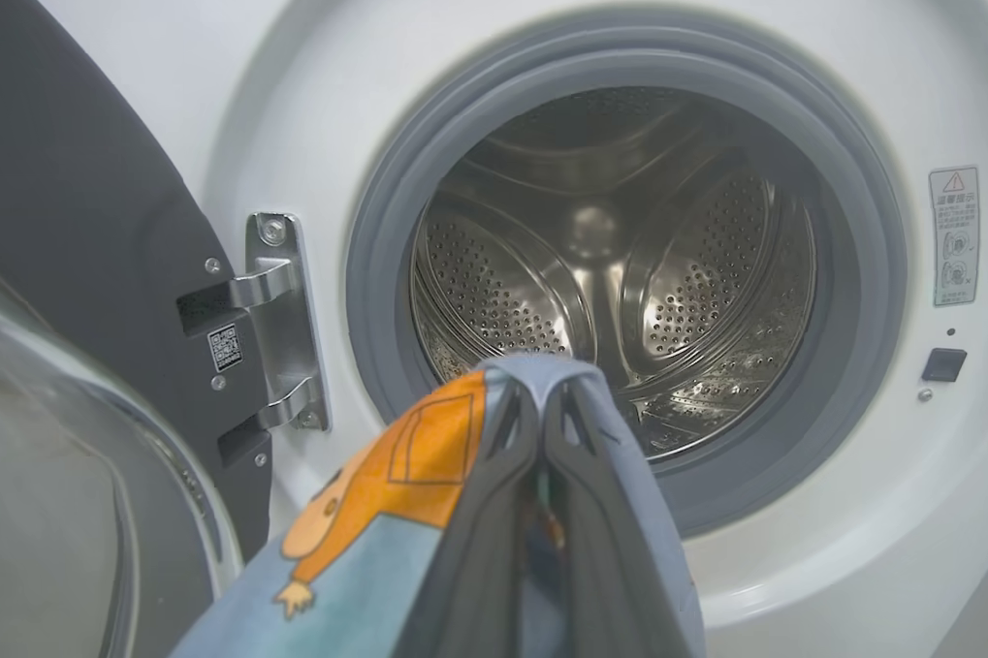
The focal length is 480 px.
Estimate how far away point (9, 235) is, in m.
0.135
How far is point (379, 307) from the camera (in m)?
0.278
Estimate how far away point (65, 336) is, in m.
0.152
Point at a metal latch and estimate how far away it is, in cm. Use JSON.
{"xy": [269, 291], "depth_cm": 24.9}
